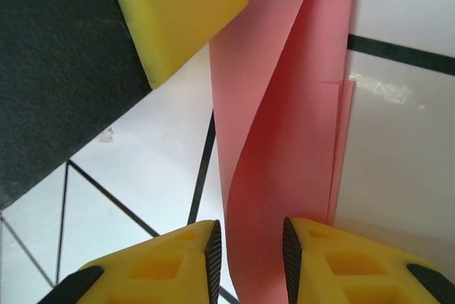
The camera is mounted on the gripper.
Compute the displacement from the fingertips to the paper located at (282, 96) in the end-effector frame. Say it as you would aloud.
=> right nine millimetres, up thirty-eight millimetres, forward eighteen millimetres
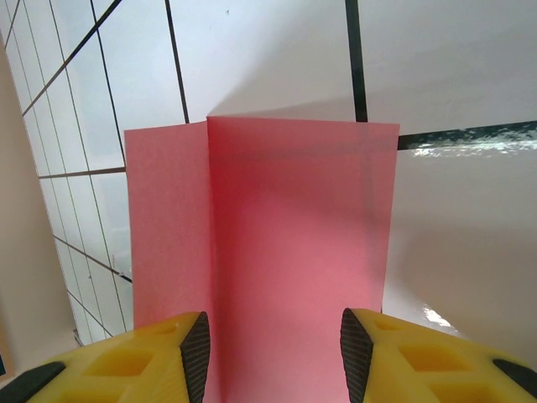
Compute the displacement from the fingertips to the pink sheet located at (295, 197) in the end-effector frame. Say it as you would aloud.
=> right eight millimetres, up twenty millimetres, forward forty-three millimetres
